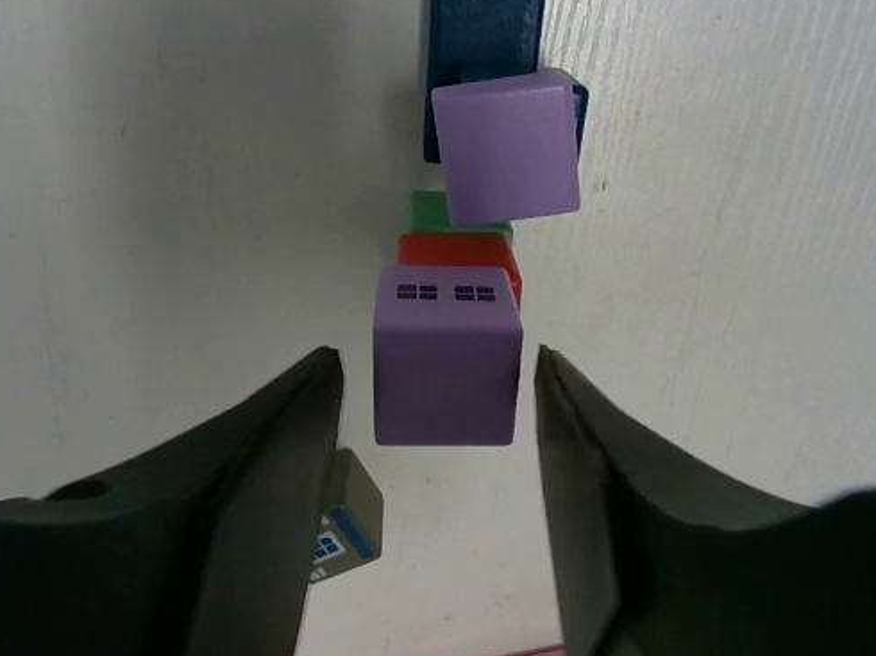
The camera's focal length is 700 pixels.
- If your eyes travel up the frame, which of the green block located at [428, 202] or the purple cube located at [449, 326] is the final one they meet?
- The green block.
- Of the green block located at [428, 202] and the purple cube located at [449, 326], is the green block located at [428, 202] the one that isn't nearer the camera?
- Yes.
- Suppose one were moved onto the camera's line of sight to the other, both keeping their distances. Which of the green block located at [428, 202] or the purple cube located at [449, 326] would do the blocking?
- The purple cube.
